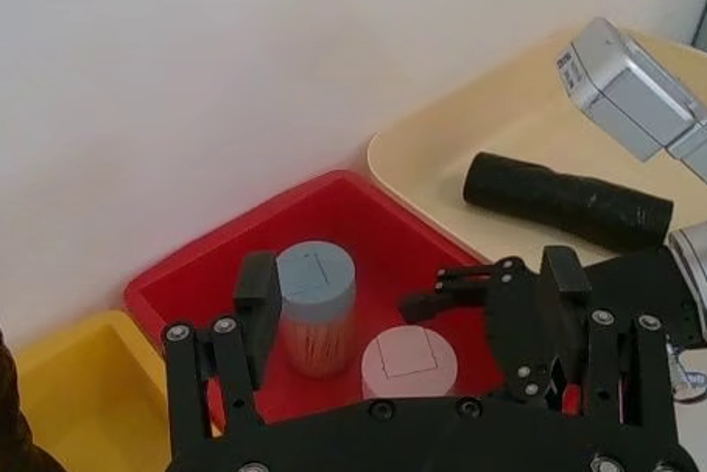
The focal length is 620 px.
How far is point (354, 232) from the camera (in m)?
0.468
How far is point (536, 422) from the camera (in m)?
0.114
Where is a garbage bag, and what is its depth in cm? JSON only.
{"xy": [566, 192], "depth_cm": 50.2}
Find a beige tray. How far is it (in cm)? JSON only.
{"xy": [425, 145], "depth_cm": 53.3}
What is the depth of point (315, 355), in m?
0.382
